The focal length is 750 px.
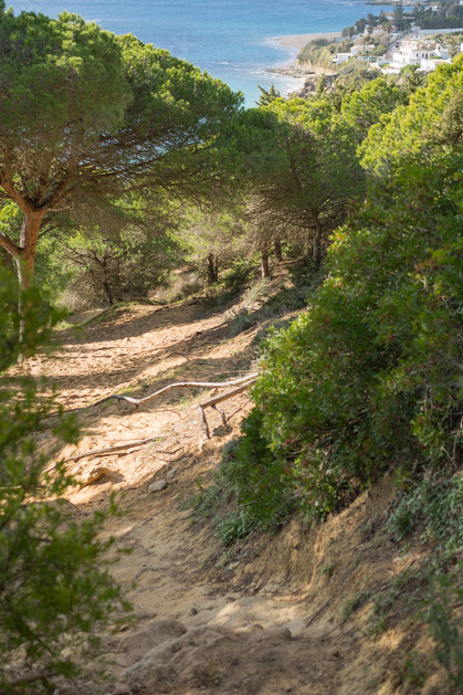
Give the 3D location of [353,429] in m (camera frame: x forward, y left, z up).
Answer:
(5.41, -0.86, -0.58)

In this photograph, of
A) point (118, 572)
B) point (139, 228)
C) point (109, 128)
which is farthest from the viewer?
point (139, 228)

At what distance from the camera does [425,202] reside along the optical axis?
17.1 feet

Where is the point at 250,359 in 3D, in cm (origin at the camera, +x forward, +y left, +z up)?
(1180, -29, -19)

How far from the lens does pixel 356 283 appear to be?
532 cm

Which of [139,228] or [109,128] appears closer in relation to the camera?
[109,128]

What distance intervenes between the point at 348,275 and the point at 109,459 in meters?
5.40

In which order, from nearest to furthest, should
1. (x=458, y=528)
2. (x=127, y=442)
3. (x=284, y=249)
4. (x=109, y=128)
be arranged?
(x=458, y=528)
(x=127, y=442)
(x=109, y=128)
(x=284, y=249)

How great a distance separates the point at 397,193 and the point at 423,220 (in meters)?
0.58

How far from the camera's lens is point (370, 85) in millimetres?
26482

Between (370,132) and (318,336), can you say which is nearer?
(318,336)

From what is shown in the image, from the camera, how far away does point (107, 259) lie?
22677 millimetres

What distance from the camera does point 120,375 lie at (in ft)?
47.8

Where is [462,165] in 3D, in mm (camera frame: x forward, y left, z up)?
(5160, -1562, 1238)

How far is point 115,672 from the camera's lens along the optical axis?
463 cm

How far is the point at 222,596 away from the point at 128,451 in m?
4.06

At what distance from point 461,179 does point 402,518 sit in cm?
227

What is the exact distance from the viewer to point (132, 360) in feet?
50.7

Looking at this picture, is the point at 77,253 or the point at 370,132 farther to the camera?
the point at 77,253

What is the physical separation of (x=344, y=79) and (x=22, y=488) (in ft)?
163

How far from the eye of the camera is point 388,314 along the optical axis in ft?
15.8

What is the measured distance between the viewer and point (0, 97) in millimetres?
11107

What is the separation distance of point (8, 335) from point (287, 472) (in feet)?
11.7
